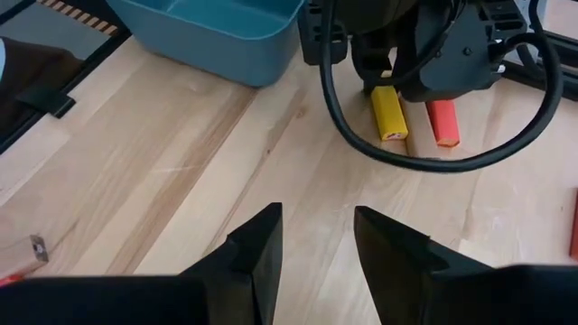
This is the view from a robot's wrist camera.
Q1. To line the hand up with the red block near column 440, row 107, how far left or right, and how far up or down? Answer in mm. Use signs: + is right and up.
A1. +143, +5

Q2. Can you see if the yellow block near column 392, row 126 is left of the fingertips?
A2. No

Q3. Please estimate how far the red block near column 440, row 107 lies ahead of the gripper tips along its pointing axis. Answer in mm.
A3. 207

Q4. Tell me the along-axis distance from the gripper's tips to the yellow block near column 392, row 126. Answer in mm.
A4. 188

